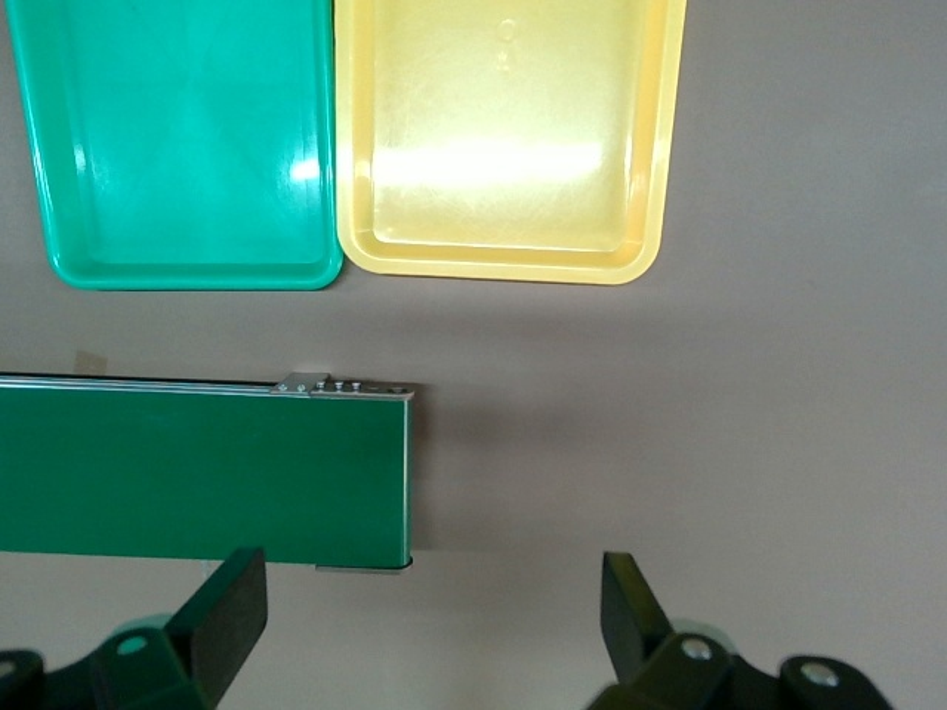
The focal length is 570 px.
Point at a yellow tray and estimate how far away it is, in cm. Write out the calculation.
Position in the image: (505, 126)
Edges: (338, 142), (669, 142)
Span in pixels = 669 - 338 = 331 px
Real span ≈ 26.3 cm
Depth = focal length * real span / span in pixels = 570 * 26.3 / 331 = 45.3 cm
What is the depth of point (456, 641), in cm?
58.5
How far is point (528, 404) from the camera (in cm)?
52.7
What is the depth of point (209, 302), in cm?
51.4
